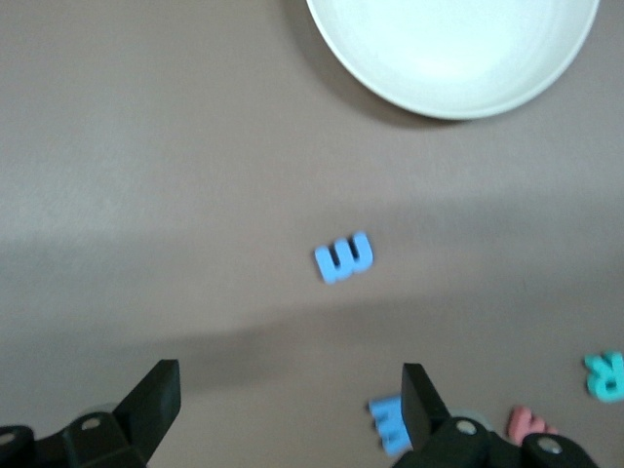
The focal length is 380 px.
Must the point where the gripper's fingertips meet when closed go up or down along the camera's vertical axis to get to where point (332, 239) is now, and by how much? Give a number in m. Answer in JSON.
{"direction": "up", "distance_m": 0.061}

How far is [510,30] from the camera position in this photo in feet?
0.862

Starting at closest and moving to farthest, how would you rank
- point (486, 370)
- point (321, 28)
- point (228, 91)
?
1. point (321, 28)
2. point (228, 91)
3. point (486, 370)

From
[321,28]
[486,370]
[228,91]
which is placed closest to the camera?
[321,28]

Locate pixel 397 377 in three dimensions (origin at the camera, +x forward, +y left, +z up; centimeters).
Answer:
(27.1, -5.9, -10.1)

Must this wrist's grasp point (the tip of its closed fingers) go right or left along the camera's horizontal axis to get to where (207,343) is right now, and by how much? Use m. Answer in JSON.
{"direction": "left", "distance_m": 0.062}

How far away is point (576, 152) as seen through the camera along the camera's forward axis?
0.278 metres

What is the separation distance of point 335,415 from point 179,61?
262mm

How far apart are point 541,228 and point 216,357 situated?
0.824 ft

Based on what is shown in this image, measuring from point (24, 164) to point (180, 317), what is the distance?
13.7 centimetres

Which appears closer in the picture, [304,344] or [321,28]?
[321,28]

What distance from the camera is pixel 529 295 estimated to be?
0.918 feet

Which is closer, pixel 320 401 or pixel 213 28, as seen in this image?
pixel 213 28

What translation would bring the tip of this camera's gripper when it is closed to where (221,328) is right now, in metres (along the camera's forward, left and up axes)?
(0.090, 0.052, 0.002)

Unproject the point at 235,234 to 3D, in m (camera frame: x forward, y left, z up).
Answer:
(0.252, 0.053, 0.002)

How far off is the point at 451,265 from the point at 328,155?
0.388ft

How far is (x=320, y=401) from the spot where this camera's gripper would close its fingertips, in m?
0.115

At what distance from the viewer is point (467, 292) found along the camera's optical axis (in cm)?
27.4

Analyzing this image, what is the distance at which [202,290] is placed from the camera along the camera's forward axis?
252 mm

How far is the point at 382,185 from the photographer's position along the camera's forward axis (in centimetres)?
26.2

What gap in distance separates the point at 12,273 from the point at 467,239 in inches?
11.99

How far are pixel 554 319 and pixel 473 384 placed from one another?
0.079 m

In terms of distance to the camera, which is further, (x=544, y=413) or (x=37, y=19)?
(x=544, y=413)

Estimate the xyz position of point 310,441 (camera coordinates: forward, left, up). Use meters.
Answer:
(0.266, 0.003, -0.144)

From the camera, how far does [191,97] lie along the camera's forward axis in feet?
0.801

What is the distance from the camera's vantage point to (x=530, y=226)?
27.7 centimetres

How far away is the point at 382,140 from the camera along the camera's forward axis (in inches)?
10.25
